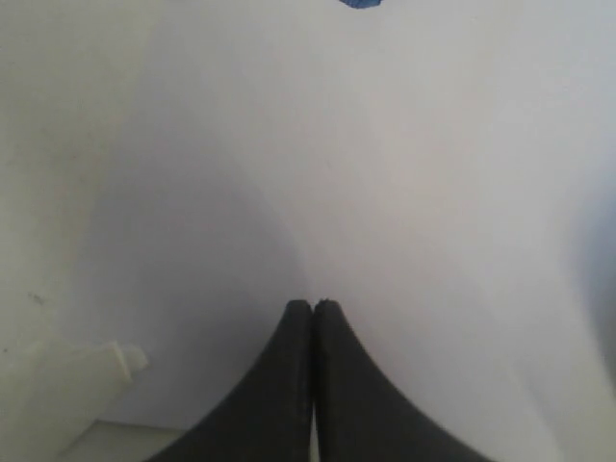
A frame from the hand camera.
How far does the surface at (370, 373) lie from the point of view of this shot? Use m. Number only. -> 0.083
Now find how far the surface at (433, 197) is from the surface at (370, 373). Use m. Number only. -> 0.080
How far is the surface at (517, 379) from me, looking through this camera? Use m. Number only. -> 0.150
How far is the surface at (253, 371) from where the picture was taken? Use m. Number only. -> 0.084
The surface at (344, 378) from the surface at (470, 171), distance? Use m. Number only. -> 0.101
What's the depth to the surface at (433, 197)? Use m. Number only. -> 0.150
